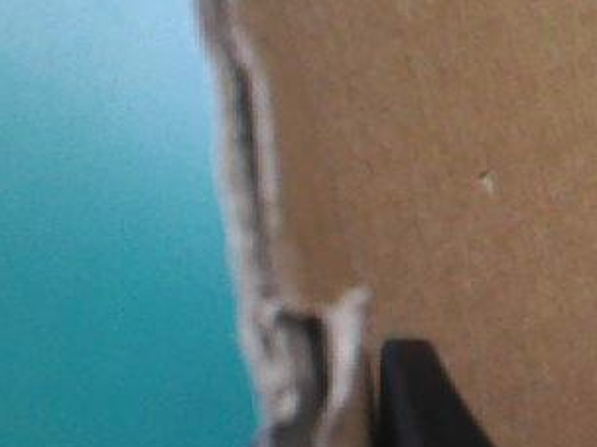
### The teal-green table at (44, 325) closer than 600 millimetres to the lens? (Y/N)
Y

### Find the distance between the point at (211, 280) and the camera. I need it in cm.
42.6 centimetres.

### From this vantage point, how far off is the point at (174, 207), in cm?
43.6 centimetres or so.

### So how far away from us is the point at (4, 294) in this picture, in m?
That's 0.469 metres.

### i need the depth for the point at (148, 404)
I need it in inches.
I'd say 17.0 inches.

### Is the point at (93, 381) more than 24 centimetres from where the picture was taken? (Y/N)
Y

